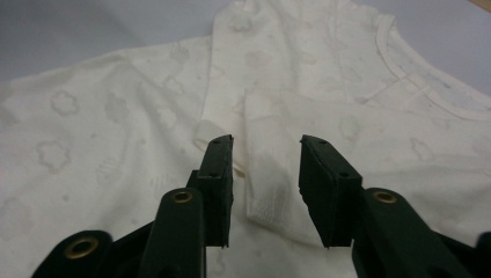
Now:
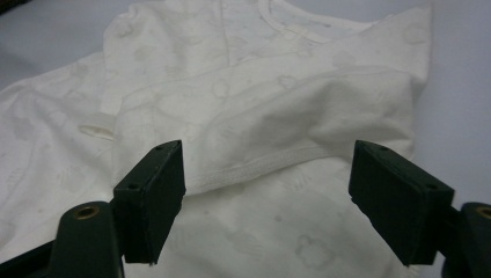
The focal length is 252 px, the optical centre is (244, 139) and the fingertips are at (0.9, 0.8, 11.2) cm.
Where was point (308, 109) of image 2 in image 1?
[459, 203]
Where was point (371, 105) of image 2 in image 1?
out of view
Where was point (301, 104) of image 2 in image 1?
[455, 196]
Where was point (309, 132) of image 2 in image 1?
[442, 223]
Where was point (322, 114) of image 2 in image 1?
[467, 211]
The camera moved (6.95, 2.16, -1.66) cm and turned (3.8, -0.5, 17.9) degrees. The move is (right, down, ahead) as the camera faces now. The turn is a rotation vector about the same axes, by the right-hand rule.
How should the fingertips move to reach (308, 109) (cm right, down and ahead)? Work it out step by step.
Match in image 1: (459, 203)
Lens distortion: small
Without the rotation = (459, 203) rotated by (-3.8, 0.5, -17.9) degrees = (477, 150)
Disparity in x = 477 - 308 = 169 px
Pixels from centre = 477 - 244 = 233 px
Depth = (focal length * move right - pixels from centre * move ahead) / disparity = (252 * 6.95 - 233 * (-1.66)) / 169 = (1751.4 - (-386.78)) / 169 = 2138.18 / 169 = 12.7 cm
Right of the camera = (x - centre x) * depth / focal length = (308 - 244) * 12.7 / 252 = 3.2 cm
Down from the camera = (y - centre y) * depth / focal length = (109 - 139) * 12.7 / 252 = -1.5 cm
Offset = (right, down, depth) - fingertips = (3.2, -1.5, 12.7) - (0.9, 0.8, 11.2) = (2.3, -2.3, 1.5) cm
Between the fingers? no
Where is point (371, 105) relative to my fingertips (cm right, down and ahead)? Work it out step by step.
Match in image 1: out of view, so can't triangulate
Estimated depth: about 12.3 cm
Right of the camera = (x - centre x) * depth / focal length = (371 - 244) * 12.3 / 252 = 6.2 cm
Down from the camera = (y - centre y) * depth / focal length = (105 - 139) * 12.3 / 252 = -1.7 cm
Offset = (right, down, depth) - fingertips = (6.2, -1.7, 12.3) - (0.9, 0.8, 11.2) = (5.3, -2.5, 1.1) cm
Between the fingers? no
